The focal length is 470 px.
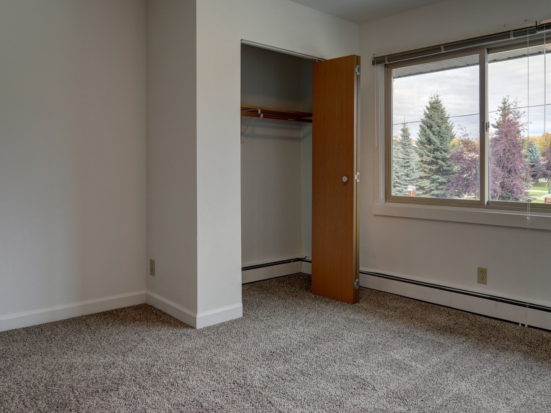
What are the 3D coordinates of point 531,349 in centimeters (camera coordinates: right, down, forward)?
(153, 85, 272)

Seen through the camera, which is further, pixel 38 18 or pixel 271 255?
pixel 271 255

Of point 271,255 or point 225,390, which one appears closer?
point 225,390

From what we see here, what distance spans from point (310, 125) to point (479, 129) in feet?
6.18

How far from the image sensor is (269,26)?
11.7ft

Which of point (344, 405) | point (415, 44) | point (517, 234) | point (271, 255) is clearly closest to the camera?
point (344, 405)

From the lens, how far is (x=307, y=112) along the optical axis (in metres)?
4.74

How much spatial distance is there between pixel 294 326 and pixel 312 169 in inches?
63.5

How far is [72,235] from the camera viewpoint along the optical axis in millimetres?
3542

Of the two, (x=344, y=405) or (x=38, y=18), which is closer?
(x=344, y=405)

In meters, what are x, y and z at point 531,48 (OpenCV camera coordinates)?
(1.80, -1.11, 3.01)

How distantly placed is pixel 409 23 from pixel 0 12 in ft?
9.69

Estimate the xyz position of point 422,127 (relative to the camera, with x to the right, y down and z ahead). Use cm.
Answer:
(125, -67, 379)

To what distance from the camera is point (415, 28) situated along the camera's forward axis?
3705 mm

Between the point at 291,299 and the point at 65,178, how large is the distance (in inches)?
75.1

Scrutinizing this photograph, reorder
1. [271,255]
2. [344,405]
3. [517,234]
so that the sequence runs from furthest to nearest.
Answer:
[271,255] → [517,234] → [344,405]

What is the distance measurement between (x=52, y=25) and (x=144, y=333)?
7.13 feet

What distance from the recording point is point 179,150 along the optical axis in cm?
341

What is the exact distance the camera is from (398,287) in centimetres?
394

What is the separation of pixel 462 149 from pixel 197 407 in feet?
8.48

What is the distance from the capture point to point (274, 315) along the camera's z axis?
11.6 ft

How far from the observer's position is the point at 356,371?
2543mm

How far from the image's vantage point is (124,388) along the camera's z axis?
2.48m
